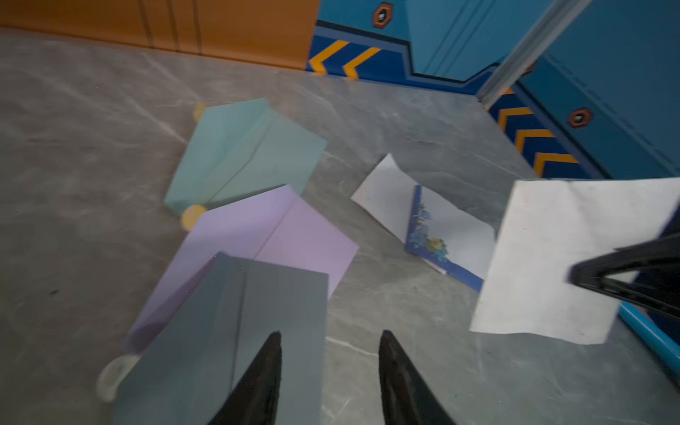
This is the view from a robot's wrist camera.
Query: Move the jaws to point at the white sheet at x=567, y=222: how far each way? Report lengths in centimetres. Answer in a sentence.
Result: The end effector points straight at the white sheet at x=567, y=222 after shifting 14.3 cm to the right and 1.6 cm up.
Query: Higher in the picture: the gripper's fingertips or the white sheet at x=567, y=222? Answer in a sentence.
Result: In the picture, the white sheet at x=567, y=222 appears higher than the gripper's fingertips.
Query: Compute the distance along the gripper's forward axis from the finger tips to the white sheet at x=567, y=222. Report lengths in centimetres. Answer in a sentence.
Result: The forward offset of the white sheet at x=567, y=222 from the gripper's fingertips along the approach axis is 6.3 cm.
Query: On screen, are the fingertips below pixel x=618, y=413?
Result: No.
